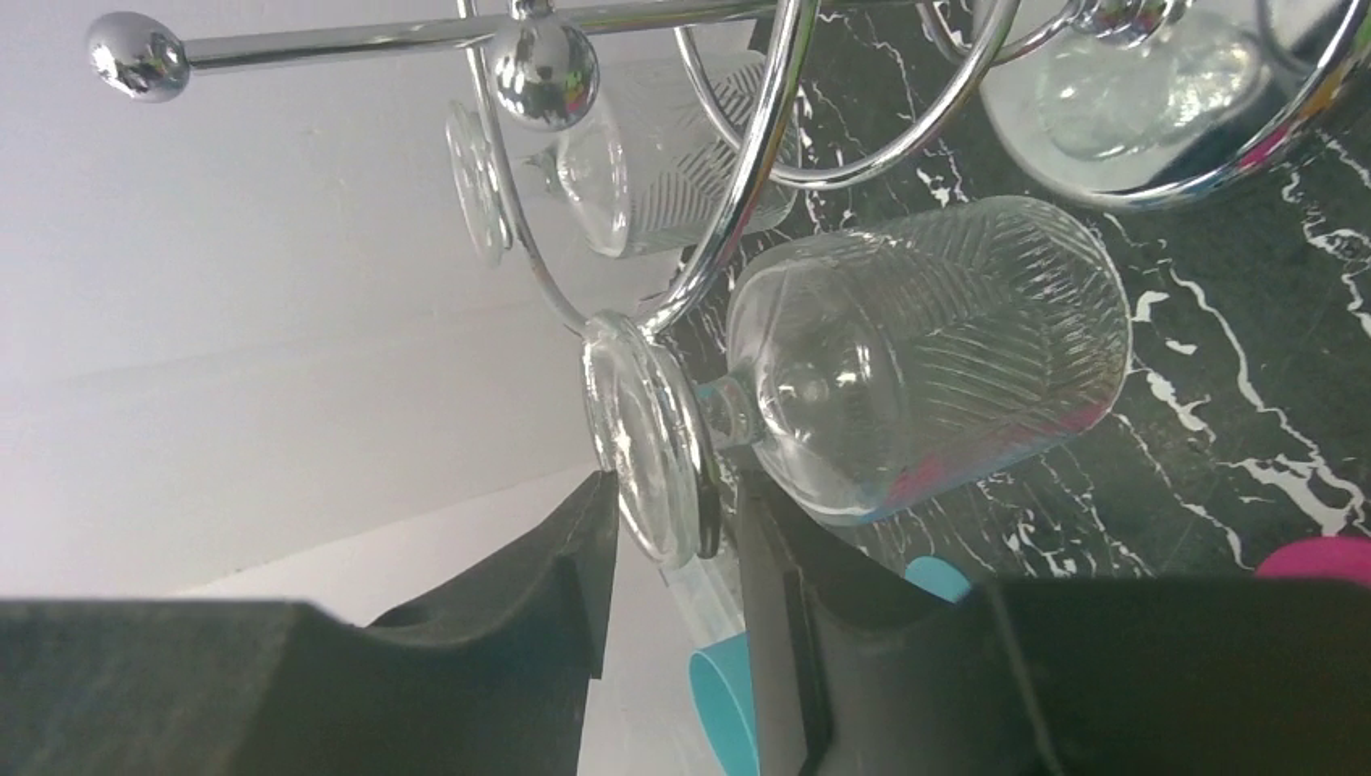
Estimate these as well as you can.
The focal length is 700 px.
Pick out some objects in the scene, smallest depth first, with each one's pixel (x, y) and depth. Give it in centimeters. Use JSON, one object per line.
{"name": "pink plastic object", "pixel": [1321, 560], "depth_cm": 24.7}
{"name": "turquoise cup", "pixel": [720, 679], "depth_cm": 41.6}

